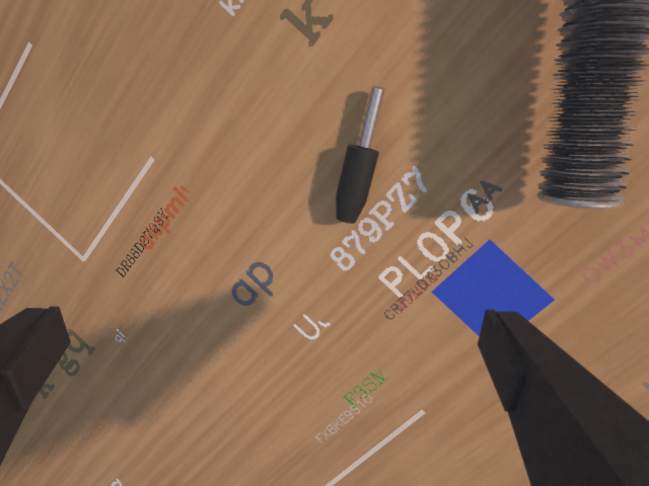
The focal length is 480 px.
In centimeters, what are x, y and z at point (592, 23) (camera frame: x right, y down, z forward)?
(5.7, -4.7, 10.3)

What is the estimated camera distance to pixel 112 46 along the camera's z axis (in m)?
0.160

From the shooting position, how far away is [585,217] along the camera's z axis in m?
0.138

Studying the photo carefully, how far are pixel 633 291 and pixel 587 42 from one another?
0.244 ft

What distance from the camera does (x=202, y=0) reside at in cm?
14.9

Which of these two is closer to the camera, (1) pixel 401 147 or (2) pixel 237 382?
(1) pixel 401 147

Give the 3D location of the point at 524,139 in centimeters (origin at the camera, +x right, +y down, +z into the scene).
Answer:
(5.7, -2.9, 13.6)

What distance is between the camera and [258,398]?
0.183 metres

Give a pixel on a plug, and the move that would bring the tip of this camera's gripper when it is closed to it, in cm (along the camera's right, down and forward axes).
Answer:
(359, 164), offset (2.0, -4.0, 4.2)

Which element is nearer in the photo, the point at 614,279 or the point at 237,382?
the point at 614,279

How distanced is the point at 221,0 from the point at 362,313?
0.109m

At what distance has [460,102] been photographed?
138 millimetres

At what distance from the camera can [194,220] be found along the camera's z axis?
17.0 centimetres

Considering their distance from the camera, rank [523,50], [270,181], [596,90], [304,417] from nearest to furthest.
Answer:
[596,90]
[523,50]
[270,181]
[304,417]

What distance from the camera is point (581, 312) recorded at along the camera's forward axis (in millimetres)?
145

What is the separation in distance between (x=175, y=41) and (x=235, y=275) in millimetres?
80

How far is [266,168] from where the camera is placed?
0.158 metres

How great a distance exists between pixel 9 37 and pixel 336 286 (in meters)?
0.144
